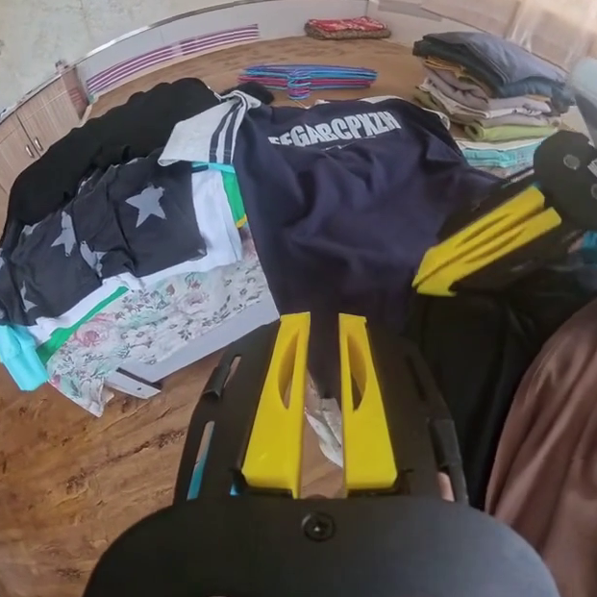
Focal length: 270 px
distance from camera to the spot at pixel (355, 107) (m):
0.56
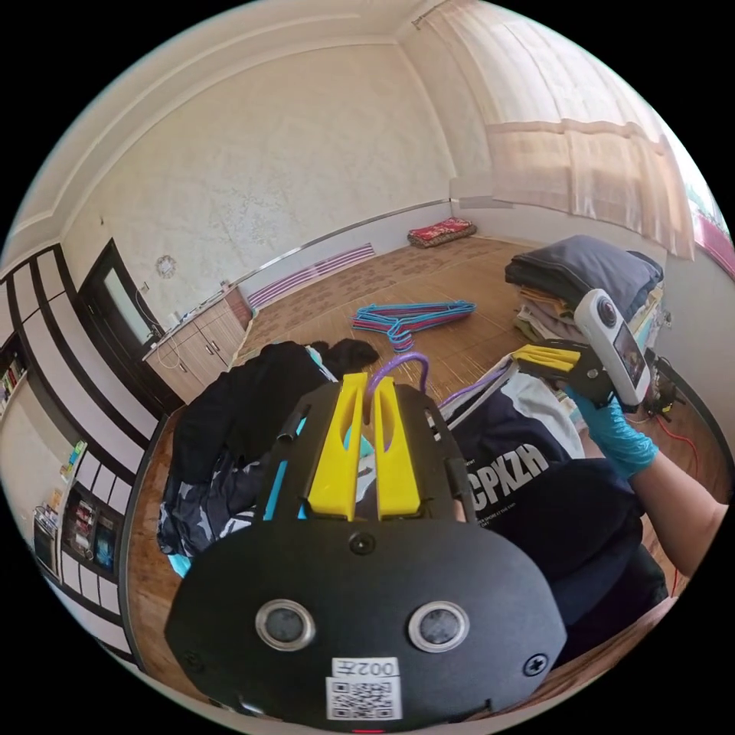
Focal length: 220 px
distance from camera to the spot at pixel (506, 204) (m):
1.20
